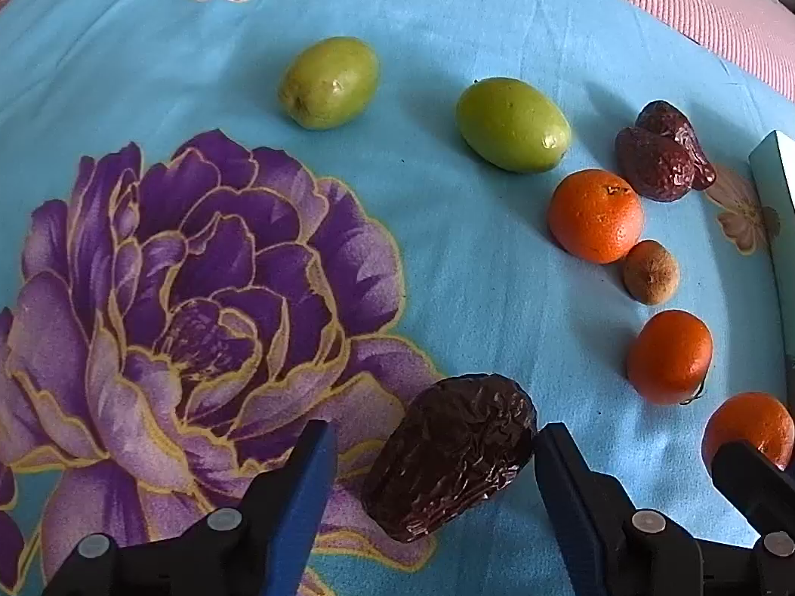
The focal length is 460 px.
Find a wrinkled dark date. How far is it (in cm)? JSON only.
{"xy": [451, 476], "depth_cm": 11.7}
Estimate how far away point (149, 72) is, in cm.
17.2
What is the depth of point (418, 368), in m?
0.149
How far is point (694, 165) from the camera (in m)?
0.211
